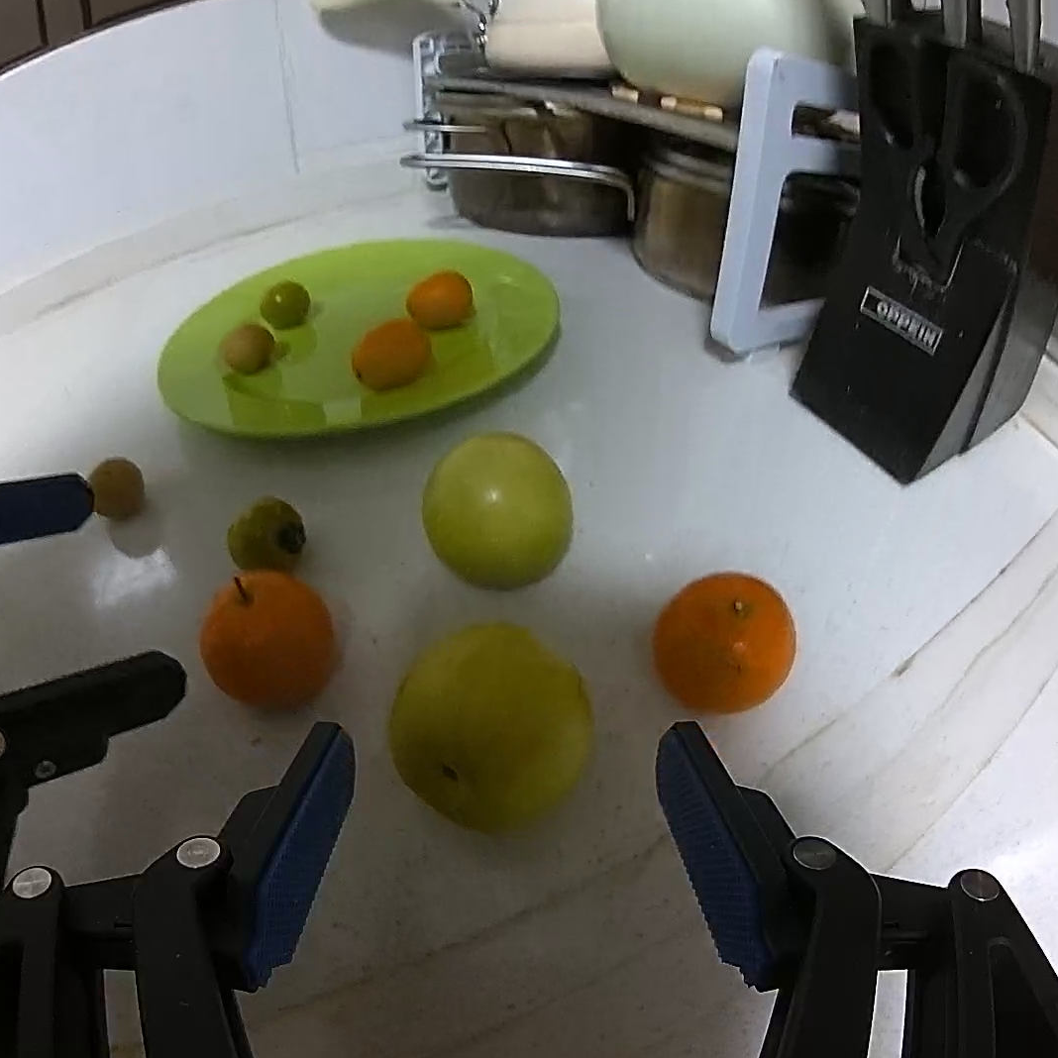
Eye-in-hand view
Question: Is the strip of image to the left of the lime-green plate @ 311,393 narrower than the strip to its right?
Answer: Yes

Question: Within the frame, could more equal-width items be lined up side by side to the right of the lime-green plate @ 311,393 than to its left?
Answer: Yes

